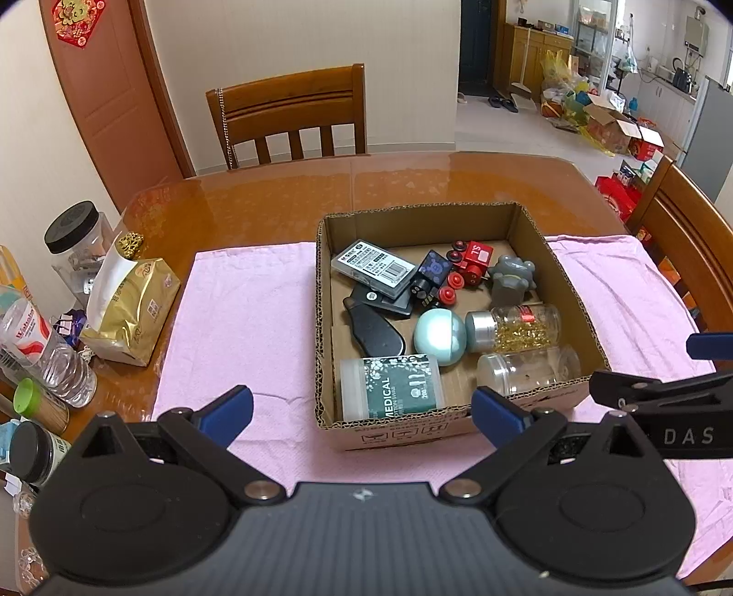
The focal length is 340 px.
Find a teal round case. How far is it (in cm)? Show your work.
Location: (439, 336)
Edges: (417, 321), (465, 351)
Apparent size = √((465 - 417)² + (351 - 321)²) = 57 px
Real size ≈ 5.3 cm
Depth = focal length · real size / apparent size = 340 · 5.3 / 57 = 31.6 cm
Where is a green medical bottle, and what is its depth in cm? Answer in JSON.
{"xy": [392, 388], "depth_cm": 26.5}
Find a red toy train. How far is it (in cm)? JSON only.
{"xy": [472, 259], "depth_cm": 36.4}
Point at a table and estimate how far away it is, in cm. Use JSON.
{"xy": [275, 195], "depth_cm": 53.6}
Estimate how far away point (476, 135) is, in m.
2.26
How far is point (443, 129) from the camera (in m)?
1.95
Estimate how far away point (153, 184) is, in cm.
159.0
